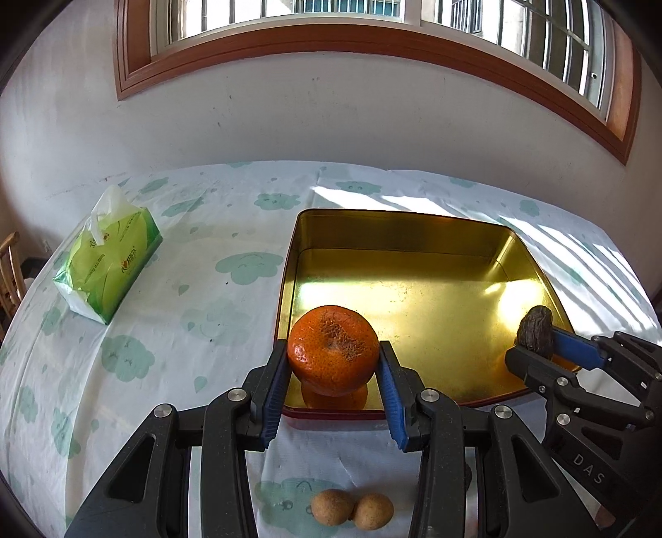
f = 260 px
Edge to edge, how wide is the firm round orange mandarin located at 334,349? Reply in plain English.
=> Approximately 3.8 centimeters.
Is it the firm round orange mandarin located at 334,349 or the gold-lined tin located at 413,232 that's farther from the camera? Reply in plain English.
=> I'd go with the gold-lined tin.
